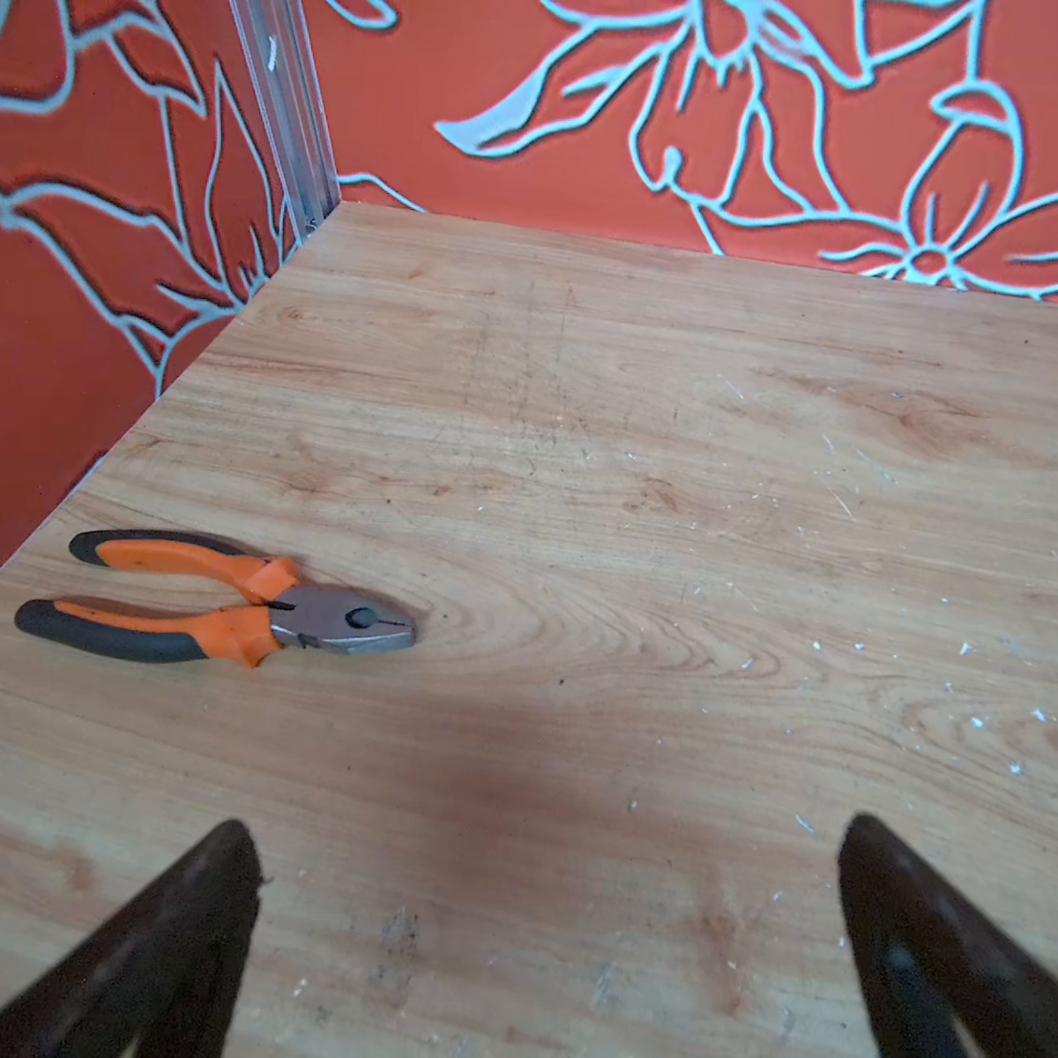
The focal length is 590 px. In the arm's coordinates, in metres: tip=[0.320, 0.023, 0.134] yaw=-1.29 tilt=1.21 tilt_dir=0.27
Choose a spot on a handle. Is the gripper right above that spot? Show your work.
Handle: pixel (123, 548)
Where the gripper would land: (533, 961)
Offset right in the picture: about -0.183 m
Offset up in the picture: about 0.139 m
Picture right, in the arm's axes = (cos(yaw), sin(yaw)) = (cos(-1.29), sin(-1.29)) = (0.277, -0.961)
Picture up, in the arm's axes = (-sin(yaw), cos(yaw)) = (0.961, 0.277)
Move = offset right * picture right + offset up * picture up = -0.183 * (0.277, -0.961) + 0.139 * (0.961, 0.277) = (0.083, 0.214) m
Goal = tip + move = (0.320, 0.023) + (0.083, 0.214) = (0.403, 0.237) m
Length of the move = sqrt(0.083^2 + 0.214^2) = 0.230 m
Lined up (within 0.02 m)? 0.230 >= 0.02, so no
